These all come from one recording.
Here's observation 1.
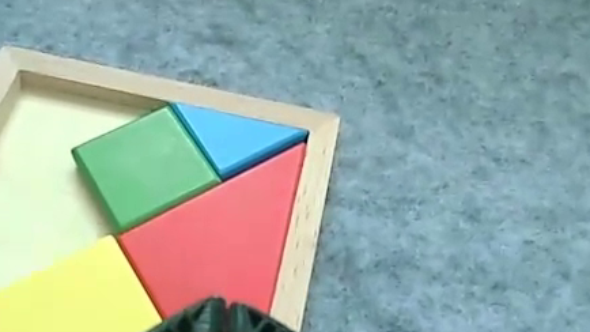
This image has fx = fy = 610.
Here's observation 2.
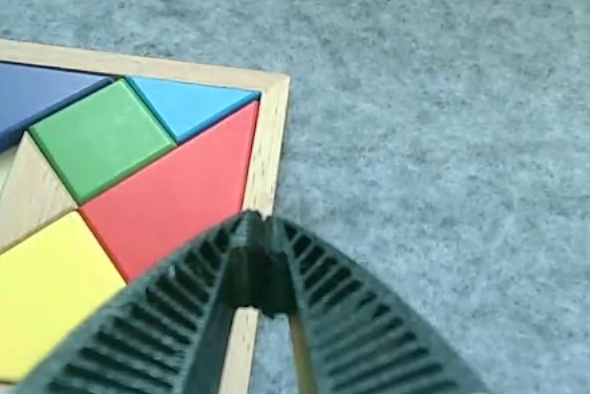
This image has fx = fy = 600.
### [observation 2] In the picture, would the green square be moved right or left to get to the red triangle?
right

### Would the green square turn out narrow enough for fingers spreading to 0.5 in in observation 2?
No.

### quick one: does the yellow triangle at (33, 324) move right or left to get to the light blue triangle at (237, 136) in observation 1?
right

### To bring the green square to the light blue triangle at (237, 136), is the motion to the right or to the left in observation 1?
right

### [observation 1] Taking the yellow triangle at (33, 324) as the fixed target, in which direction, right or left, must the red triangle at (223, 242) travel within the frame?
left

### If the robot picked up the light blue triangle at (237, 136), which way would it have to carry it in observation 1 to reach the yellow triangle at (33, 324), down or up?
down

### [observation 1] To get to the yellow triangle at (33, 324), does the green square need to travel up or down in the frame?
down

